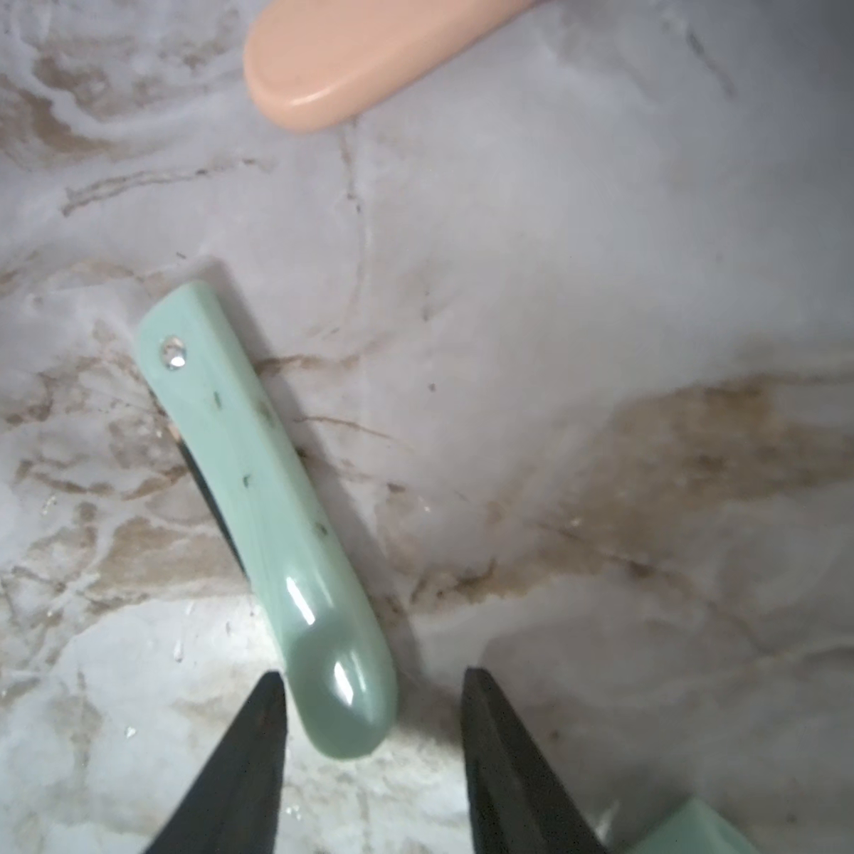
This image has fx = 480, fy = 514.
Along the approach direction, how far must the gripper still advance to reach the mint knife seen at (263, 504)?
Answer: 0.017m
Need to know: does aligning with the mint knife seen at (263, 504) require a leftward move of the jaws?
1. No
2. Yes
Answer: 2
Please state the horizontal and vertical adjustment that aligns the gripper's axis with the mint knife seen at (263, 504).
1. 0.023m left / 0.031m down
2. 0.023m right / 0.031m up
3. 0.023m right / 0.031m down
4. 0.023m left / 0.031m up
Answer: 4
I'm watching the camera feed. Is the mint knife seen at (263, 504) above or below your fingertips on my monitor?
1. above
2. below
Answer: 1
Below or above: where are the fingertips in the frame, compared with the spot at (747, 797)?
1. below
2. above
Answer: 2
